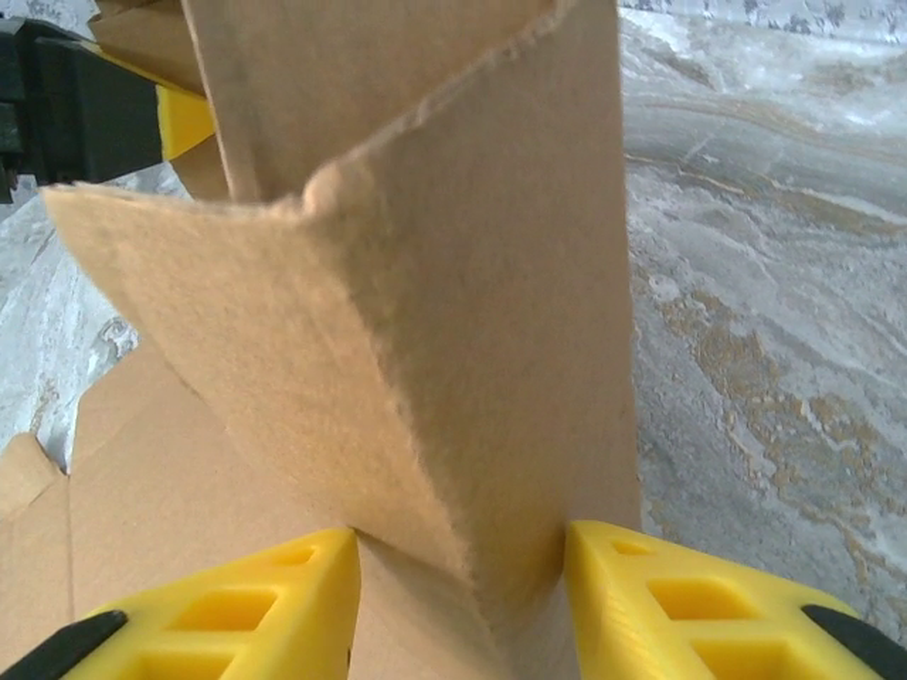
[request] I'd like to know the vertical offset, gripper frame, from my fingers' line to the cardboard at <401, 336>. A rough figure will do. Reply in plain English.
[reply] The tool-frame vertical offset from the gripper line to the cardboard at <401, 336> comes out to 5 centimeters up.
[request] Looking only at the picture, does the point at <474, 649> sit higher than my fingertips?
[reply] No.
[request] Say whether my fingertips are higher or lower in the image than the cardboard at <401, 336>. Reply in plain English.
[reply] In the image, the fingertips appear lower than the cardboard at <401, 336>.
